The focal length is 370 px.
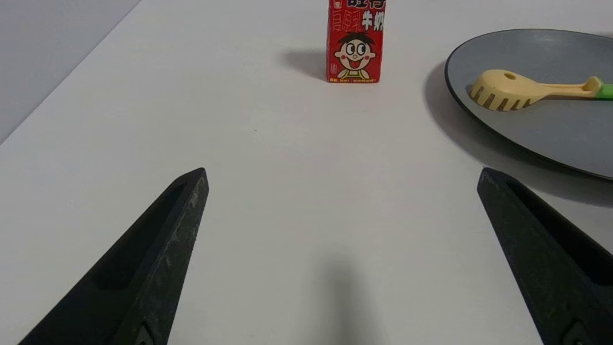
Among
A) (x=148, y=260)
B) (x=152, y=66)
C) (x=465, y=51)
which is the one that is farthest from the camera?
(x=152, y=66)

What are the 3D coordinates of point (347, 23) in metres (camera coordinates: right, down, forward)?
(0.034, -0.122, 0.305)

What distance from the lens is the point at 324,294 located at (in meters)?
0.193

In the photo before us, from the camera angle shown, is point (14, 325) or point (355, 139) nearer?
point (14, 325)

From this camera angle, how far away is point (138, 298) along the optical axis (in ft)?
0.231

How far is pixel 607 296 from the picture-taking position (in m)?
0.069

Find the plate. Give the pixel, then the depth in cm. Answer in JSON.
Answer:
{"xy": [577, 145], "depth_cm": 26.6}

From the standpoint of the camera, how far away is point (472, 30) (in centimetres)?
42.0

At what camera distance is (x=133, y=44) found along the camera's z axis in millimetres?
406

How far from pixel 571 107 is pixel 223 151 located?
282 mm

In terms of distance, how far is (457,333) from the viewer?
0.580ft

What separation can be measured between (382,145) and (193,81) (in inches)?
7.42

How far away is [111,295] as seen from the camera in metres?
0.070

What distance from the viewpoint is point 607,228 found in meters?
0.220

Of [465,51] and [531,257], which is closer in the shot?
[531,257]

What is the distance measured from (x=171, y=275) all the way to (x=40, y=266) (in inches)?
6.79

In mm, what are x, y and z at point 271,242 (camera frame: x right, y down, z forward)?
(-21, 41, 217)

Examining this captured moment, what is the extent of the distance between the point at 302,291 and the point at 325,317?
1.9 centimetres
